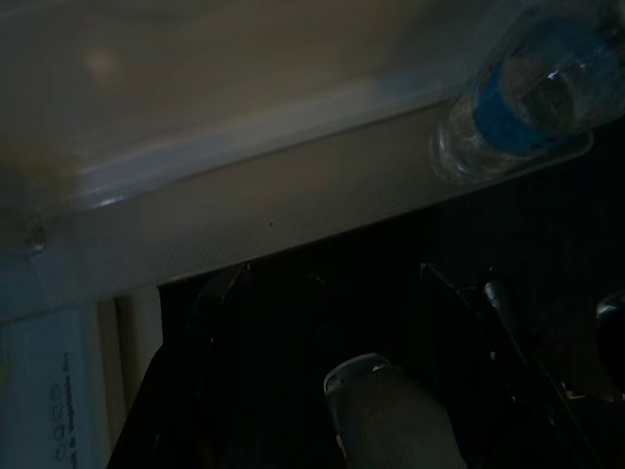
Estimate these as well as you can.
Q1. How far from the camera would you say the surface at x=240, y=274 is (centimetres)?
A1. around 10.2 cm

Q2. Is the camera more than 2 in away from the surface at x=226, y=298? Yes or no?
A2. yes

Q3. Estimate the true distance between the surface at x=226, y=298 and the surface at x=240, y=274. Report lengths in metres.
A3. around 0.009 m

